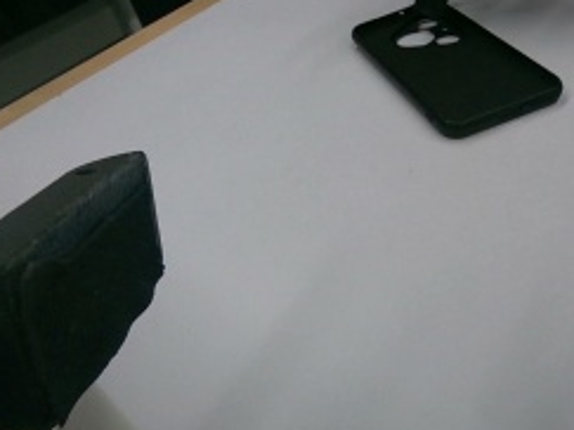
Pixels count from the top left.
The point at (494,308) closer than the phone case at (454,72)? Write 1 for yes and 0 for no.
1
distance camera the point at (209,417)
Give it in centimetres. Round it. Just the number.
20
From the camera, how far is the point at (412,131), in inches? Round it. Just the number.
12
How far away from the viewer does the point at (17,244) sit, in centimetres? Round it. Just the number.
7
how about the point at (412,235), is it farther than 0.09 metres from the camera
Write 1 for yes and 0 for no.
1
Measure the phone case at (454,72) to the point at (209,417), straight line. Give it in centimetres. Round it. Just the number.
26
